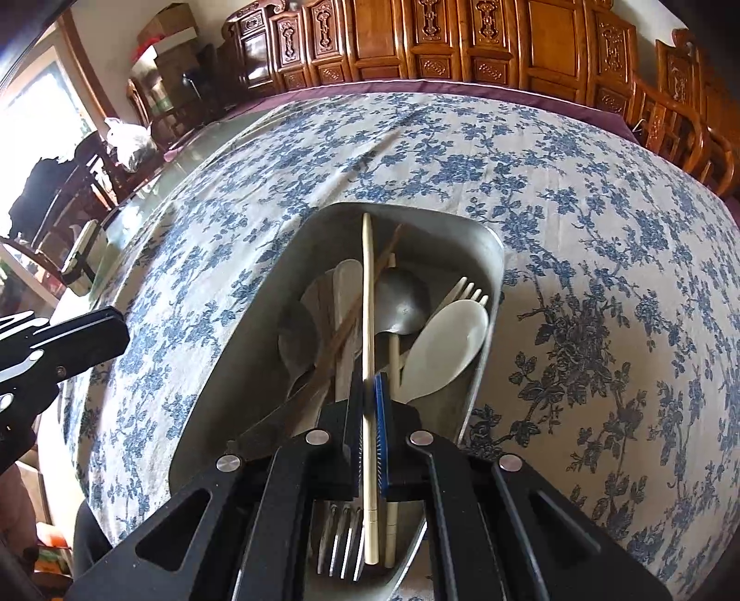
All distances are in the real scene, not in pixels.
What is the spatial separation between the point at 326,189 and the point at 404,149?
11.1 cm

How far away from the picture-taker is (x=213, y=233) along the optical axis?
285 mm

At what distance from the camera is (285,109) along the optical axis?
497 millimetres

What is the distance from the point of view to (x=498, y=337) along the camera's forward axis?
163mm

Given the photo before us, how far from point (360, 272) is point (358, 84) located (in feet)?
3.666

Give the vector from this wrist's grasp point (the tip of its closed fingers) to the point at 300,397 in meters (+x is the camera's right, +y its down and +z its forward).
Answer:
(-0.036, 0.007, 0.010)

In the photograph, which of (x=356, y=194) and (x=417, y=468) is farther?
(x=356, y=194)

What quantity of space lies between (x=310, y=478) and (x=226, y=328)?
6.97 inches

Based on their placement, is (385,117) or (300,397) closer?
(300,397)

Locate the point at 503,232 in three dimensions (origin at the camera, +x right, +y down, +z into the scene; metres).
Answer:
(0.109, -0.064, 0.204)

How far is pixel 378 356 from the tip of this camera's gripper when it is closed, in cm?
3.1

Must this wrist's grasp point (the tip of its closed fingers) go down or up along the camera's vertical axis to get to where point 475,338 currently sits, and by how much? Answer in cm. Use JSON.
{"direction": "up", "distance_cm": 2.3}

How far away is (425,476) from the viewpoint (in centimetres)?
6.7

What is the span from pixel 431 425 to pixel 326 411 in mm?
73

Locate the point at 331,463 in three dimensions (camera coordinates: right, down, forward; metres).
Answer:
(-0.010, 0.042, 0.071)

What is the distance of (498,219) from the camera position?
21.3 cm

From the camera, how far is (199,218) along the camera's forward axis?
31.6 cm

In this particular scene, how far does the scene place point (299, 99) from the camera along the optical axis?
0.904 metres

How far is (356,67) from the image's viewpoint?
88.3 cm

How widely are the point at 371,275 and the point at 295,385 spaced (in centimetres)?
8.1

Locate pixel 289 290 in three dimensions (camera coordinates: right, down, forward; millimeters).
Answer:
(-48, -14, 169)

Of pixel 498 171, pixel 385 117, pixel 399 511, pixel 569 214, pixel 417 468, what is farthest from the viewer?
pixel 385 117

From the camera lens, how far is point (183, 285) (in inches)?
9.84

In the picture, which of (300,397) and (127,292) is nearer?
(300,397)

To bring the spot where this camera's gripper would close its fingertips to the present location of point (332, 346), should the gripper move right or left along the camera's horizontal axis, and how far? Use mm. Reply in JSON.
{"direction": "left", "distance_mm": 20}

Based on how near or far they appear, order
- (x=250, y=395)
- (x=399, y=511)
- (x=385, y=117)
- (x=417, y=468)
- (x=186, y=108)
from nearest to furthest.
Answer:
(x=417, y=468) < (x=399, y=511) < (x=250, y=395) < (x=385, y=117) < (x=186, y=108)

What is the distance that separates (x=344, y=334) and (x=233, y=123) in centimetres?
74.3
